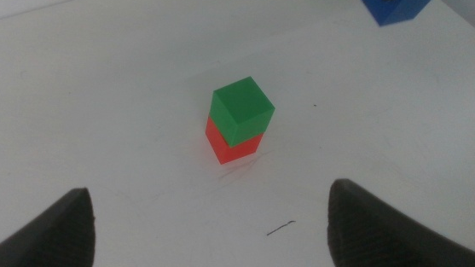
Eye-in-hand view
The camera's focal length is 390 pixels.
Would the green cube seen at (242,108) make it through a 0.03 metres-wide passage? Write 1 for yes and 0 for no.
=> 0
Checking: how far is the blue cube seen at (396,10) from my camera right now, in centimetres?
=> 37.9 centimetres
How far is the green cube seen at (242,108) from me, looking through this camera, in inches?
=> 15.9 inches
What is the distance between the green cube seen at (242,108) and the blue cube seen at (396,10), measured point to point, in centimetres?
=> 17.7 centimetres
